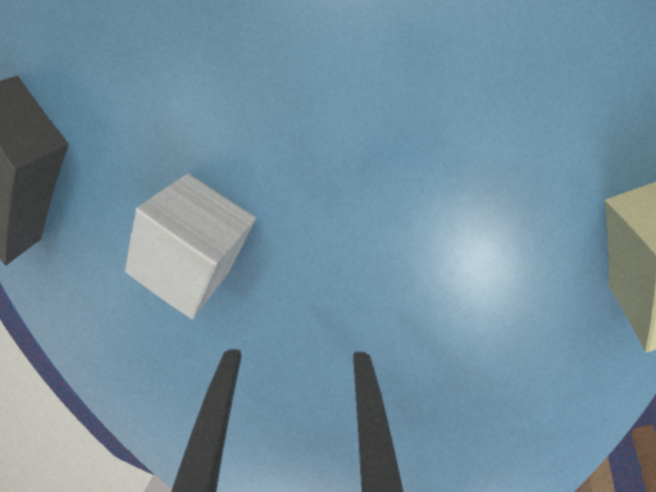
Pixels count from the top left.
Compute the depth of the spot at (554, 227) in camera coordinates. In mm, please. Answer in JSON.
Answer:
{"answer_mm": 138}
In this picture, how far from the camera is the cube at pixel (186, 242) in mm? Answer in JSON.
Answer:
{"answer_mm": 136}
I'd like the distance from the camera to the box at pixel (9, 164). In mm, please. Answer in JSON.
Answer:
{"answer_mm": 139}
